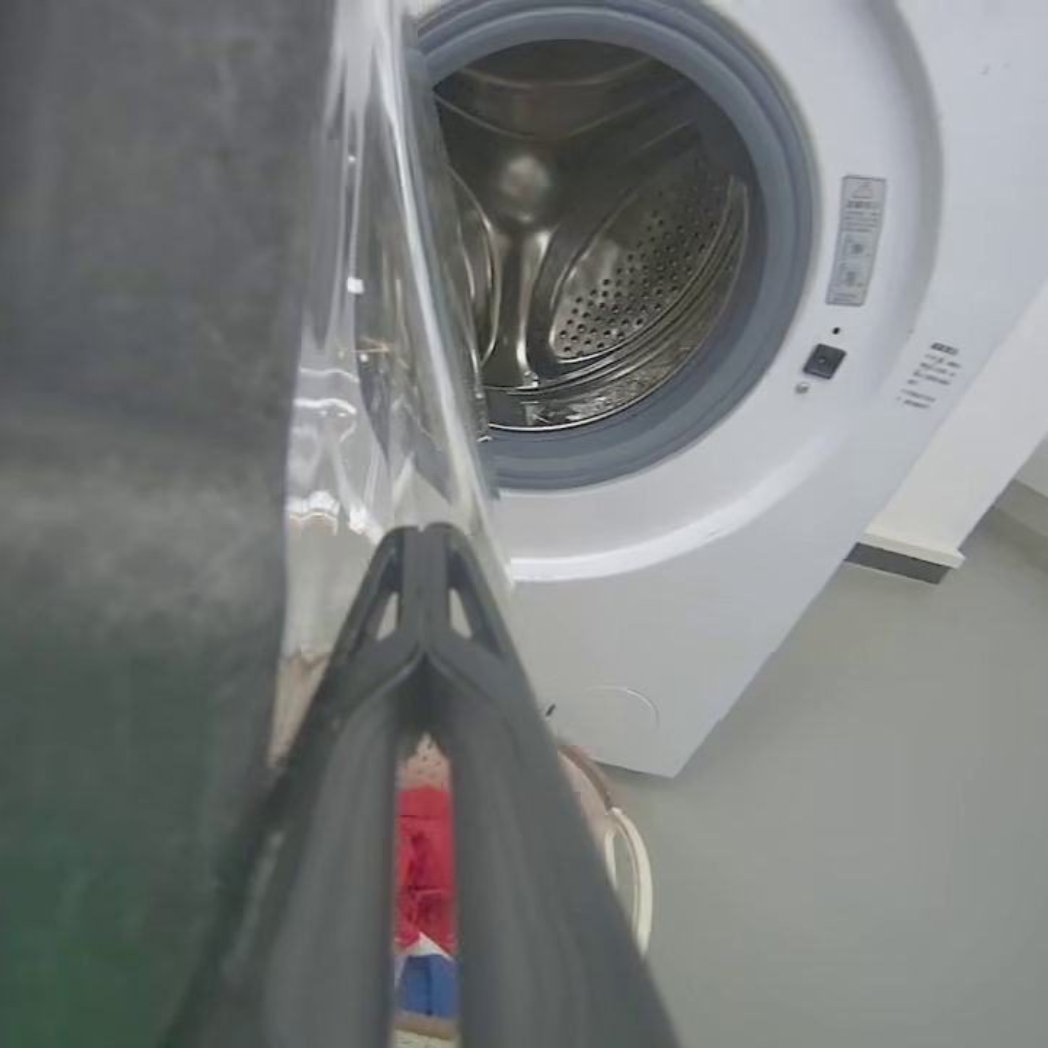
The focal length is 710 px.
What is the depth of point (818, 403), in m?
0.521
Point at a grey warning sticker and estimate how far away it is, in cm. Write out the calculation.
Location: (865, 191)
Edges: (849, 304), (865, 178)
Size in the image = √((865 - 849)² + (304 - 178)²) = 127 px
True size ≈ 8.1 cm
Distance from the camera = focal length × true size / size in the image = 710 × 8.1 / 127 = 45.3 cm
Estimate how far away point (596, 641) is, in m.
0.645
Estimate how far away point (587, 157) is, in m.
0.781
